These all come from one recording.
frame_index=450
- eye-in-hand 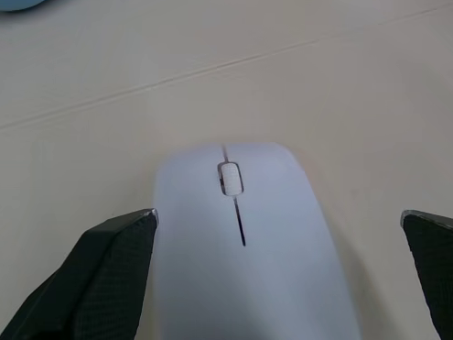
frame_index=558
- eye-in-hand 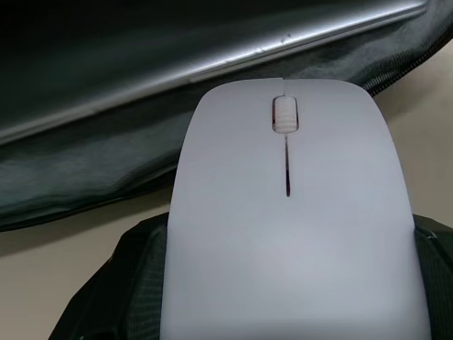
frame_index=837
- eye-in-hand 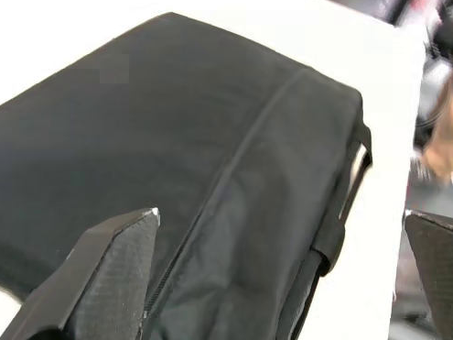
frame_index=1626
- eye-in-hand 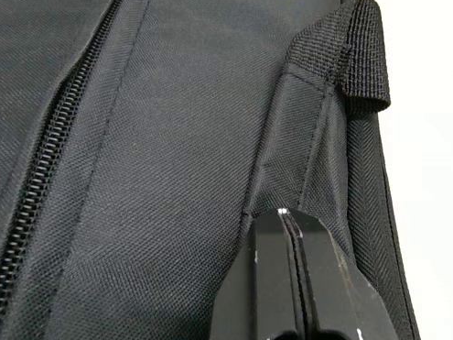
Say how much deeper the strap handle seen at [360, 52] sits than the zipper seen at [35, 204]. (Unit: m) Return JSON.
{"result_m": 0.036}
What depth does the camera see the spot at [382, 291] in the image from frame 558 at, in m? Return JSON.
{"result_m": 0.069}
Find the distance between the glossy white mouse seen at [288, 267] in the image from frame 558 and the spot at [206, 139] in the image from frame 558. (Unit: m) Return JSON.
{"result_m": 0.040}
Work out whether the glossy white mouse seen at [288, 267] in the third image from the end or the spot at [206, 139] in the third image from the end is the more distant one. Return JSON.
{"result": "spot at [206, 139] in the third image from the end"}
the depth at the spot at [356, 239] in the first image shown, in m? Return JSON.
{"result_m": 0.123}
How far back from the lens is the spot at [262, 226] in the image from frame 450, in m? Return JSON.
{"result_m": 0.114}
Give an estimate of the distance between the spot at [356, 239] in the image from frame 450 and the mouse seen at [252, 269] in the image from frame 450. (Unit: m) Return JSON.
{"result_m": 0.044}
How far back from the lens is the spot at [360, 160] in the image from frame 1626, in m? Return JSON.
{"result_m": 0.110}
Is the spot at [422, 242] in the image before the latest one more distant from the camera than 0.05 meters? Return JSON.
{"result": true}
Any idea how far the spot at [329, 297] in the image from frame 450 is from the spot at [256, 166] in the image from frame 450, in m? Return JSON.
{"result_m": 0.052}
